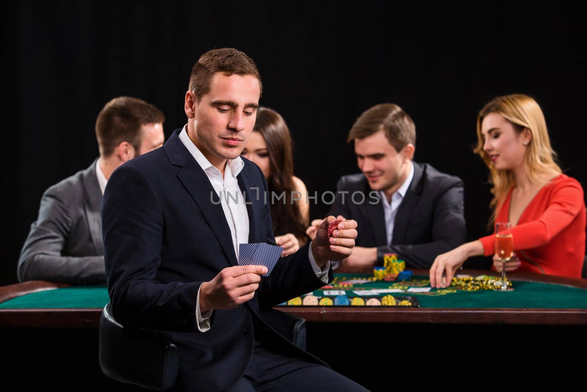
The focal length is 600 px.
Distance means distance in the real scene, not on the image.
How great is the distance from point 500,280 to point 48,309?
215 centimetres

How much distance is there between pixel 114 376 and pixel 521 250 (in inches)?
101

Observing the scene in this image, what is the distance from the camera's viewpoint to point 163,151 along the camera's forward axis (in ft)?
6.71

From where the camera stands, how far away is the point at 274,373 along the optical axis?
2.07 m

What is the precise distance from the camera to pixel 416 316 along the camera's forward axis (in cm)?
241

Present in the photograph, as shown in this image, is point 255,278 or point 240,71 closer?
point 255,278

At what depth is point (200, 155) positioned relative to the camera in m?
2.07

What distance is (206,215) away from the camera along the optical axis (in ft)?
6.45

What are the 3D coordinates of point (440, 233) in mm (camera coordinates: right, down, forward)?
(919, 231, 3754)

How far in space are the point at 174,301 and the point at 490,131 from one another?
276cm

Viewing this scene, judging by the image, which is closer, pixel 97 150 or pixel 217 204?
pixel 217 204

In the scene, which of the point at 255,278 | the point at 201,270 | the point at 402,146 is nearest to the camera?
the point at 255,278

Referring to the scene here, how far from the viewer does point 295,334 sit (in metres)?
2.16

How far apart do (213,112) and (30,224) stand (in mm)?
4179

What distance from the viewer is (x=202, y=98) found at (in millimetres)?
1986

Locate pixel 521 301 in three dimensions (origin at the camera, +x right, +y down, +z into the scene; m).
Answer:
(1.00, 0.46, 2.62)

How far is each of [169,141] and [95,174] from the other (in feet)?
5.63

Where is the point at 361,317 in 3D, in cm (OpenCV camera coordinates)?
(28, 49, 245)

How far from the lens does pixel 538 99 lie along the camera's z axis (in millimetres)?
5172

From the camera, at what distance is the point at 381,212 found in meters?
3.99

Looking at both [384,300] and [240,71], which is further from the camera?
[384,300]

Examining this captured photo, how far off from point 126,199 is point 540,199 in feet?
8.83

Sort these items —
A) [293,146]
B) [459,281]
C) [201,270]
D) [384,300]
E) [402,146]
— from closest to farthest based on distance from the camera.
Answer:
[201,270], [384,300], [459,281], [402,146], [293,146]
